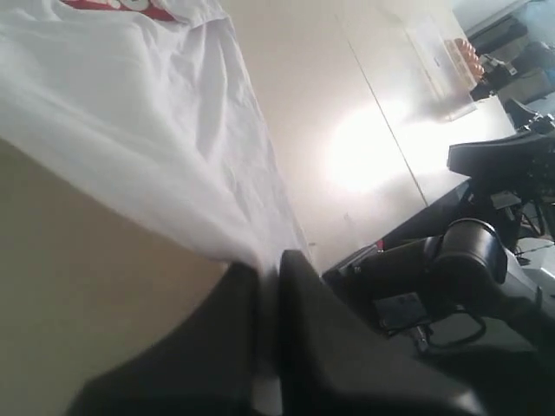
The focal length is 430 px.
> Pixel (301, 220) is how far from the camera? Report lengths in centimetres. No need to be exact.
54 centimetres
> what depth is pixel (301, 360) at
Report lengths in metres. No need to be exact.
0.06 metres
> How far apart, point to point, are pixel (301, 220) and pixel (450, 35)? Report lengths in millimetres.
1291 millimetres
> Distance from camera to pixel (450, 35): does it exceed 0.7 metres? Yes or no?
Yes
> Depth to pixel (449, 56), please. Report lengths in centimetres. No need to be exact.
140 centimetres
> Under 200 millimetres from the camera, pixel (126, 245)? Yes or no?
No
